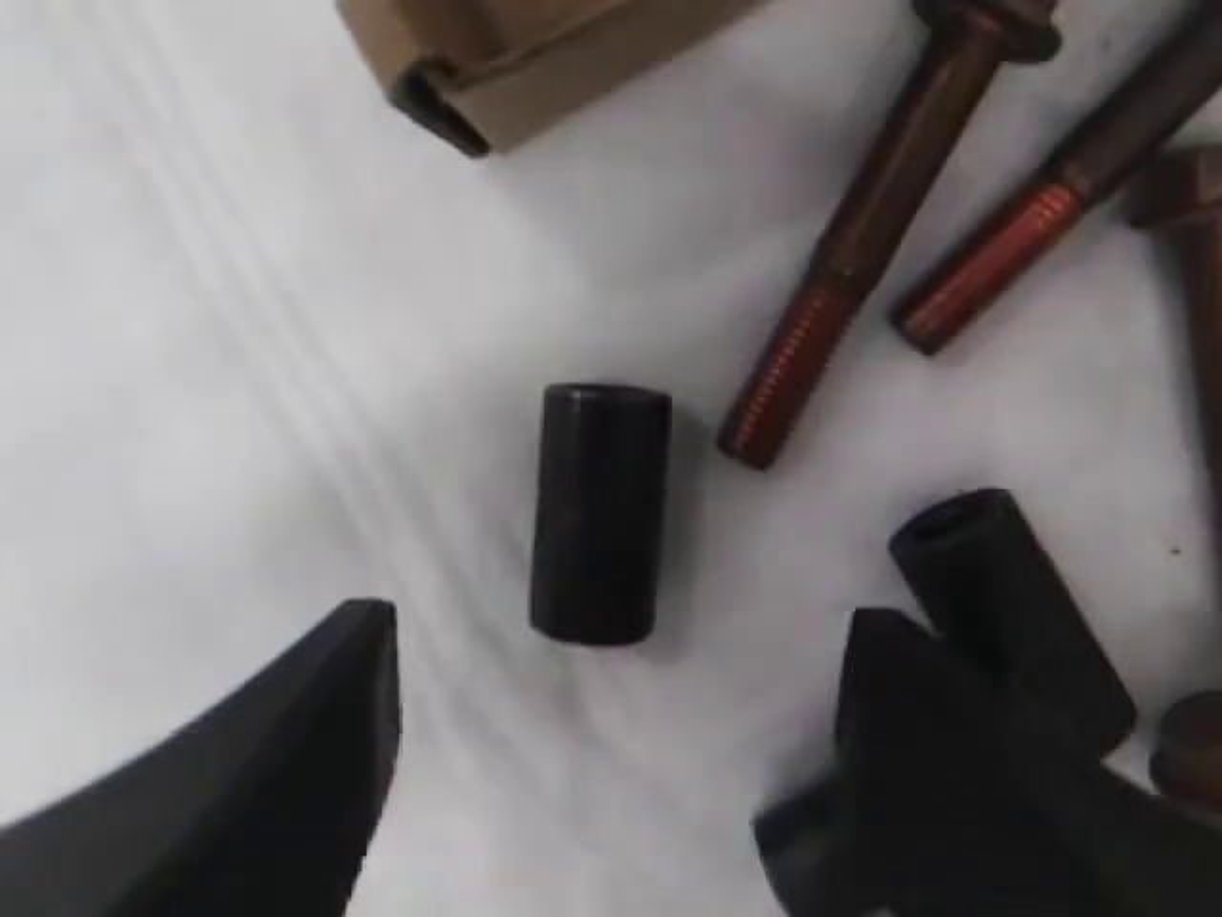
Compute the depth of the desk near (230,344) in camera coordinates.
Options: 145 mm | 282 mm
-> 145 mm
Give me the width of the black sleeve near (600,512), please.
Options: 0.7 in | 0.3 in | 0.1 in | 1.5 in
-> 0.7 in
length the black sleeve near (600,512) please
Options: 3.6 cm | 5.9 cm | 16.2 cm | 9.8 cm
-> 3.6 cm
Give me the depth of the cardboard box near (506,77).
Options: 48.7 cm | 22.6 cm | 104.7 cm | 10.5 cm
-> 10.5 cm
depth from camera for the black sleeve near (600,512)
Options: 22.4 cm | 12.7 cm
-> 12.7 cm
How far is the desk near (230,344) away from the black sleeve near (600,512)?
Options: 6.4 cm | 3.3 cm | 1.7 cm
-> 6.4 cm
